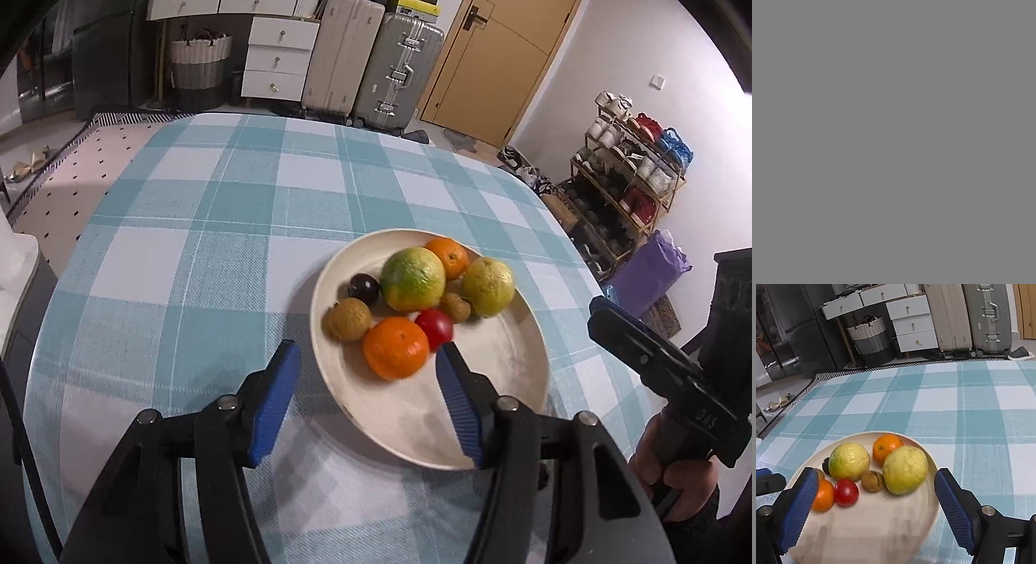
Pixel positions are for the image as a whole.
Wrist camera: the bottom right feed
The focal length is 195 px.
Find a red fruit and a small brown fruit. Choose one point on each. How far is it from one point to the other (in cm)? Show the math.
Red fruit: pixel (846, 493), depth ~ 20.2 cm
Small brown fruit: pixel (872, 481), depth ~ 20.7 cm
Gap in the image plane ~ 3.1 cm
Depth gap = 20.7 - 20.2 = 0.5 cm
Straight-line distance = sqrt(gap in the image plane**2 + depth gap**2) = sqrt(3.1**2 + 0.5**2) = 3.1 cm
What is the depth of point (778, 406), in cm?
177.6
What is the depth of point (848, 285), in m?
1.70
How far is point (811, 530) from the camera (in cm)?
19.6
